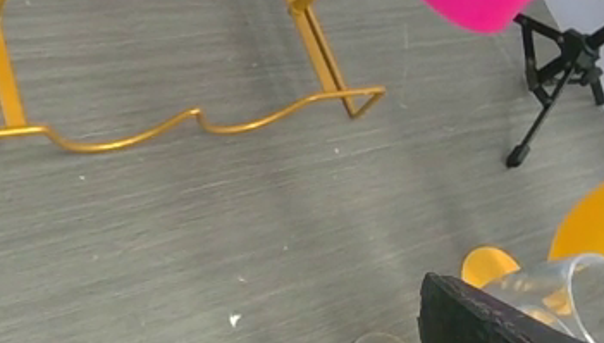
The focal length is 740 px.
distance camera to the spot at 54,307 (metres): 0.412
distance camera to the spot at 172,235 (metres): 0.475
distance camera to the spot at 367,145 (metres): 0.607
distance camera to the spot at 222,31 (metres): 0.577
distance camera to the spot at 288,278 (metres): 0.509
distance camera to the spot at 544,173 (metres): 0.717
